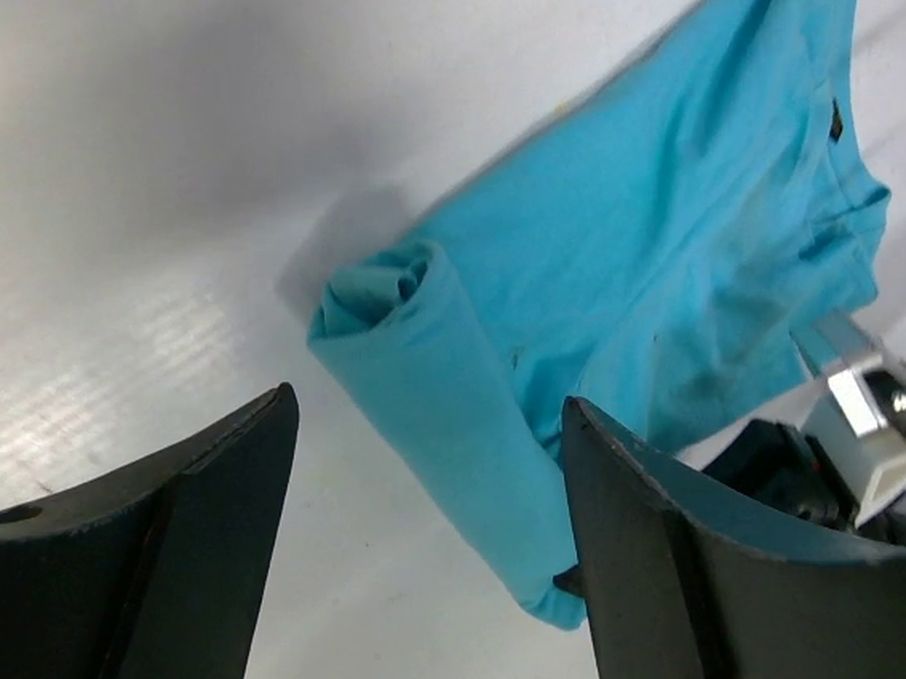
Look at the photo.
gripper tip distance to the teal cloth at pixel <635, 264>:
16.4 centimeters
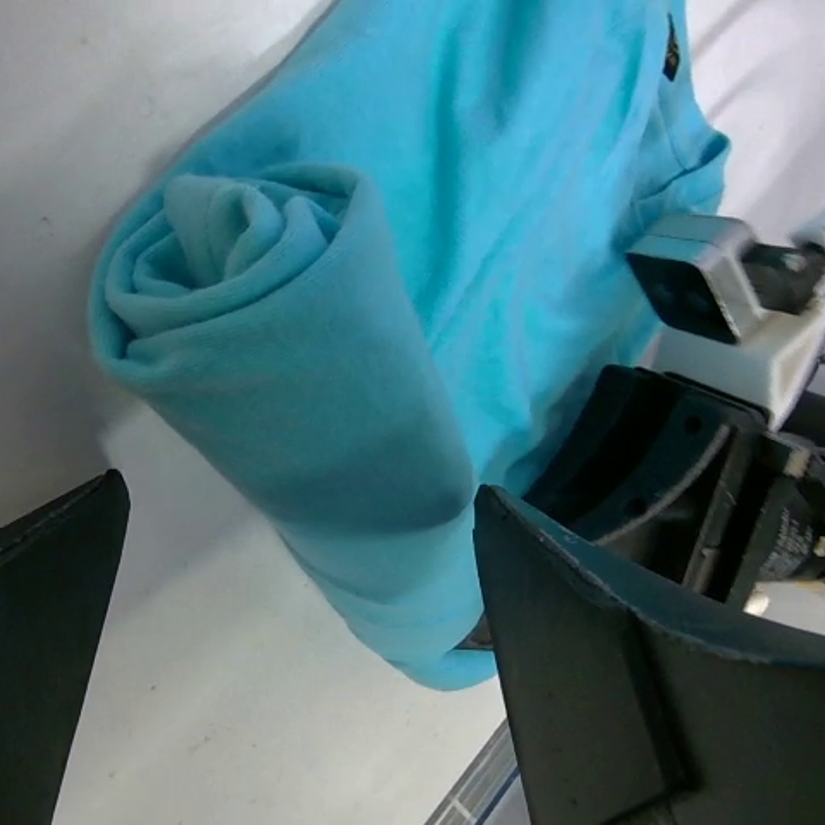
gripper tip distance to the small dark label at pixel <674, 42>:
20.4 centimeters
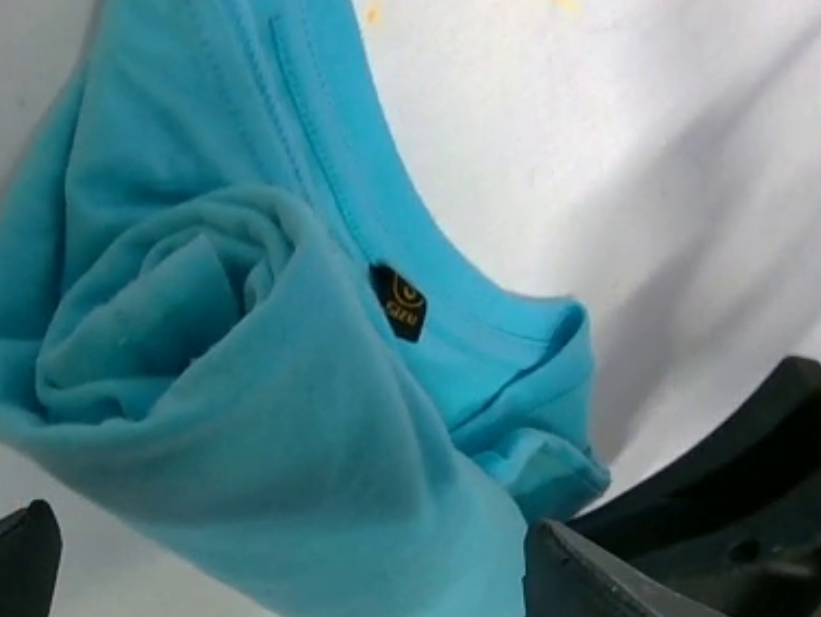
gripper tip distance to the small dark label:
9.9 centimeters
